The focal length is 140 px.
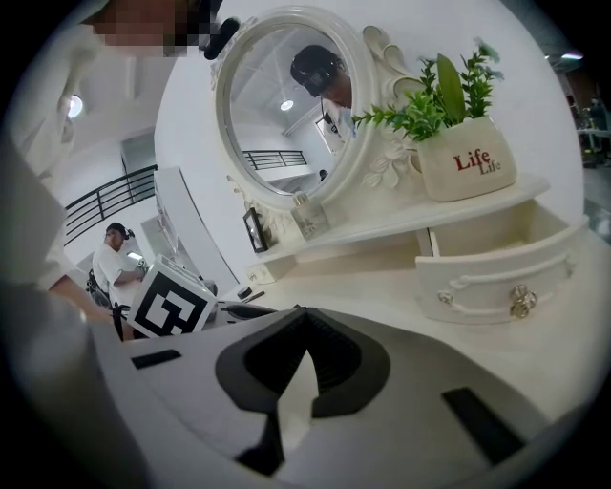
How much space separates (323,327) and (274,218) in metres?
0.420

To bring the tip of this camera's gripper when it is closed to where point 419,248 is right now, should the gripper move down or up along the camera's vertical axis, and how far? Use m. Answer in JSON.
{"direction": "up", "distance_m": 0.036}

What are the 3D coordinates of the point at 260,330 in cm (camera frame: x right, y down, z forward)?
(-2.9, 5.4, 7.4)

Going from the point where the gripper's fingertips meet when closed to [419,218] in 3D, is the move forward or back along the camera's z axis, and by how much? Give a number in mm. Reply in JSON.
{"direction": "forward", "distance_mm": 34}

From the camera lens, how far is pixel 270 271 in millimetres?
427

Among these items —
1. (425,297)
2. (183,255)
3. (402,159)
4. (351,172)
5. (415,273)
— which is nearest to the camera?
(425,297)

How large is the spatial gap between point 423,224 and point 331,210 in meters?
0.207

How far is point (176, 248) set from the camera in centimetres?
138.2

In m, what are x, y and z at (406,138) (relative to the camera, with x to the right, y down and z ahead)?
(0.162, -0.170, 0.183)

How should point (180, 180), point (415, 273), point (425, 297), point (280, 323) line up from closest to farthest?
1. point (280, 323)
2. point (425, 297)
3. point (415, 273)
4. point (180, 180)

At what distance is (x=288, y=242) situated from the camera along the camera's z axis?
44.2 cm

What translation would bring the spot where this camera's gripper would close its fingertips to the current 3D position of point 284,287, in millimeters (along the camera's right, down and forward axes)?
(-57, 74, 265)

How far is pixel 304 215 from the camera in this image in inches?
11.61

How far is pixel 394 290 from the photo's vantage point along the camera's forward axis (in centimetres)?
17.9

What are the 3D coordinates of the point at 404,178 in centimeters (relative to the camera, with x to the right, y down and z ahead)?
(17.1, -11.0, 21.9)

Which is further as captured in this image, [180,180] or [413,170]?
[180,180]

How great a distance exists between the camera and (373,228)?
0.183m

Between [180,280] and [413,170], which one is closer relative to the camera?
[180,280]

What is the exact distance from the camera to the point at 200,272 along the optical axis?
103.7 cm

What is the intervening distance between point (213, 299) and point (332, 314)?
10.3 centimetres

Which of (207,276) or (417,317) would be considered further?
(207,276)

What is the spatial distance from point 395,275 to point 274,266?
34.1 centimetres

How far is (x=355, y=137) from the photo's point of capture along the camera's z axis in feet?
0.724

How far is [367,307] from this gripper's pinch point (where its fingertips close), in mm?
123

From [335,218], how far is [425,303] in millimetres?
245

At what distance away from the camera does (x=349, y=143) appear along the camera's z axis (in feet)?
0.762

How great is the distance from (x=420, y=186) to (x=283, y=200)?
33.5 cm
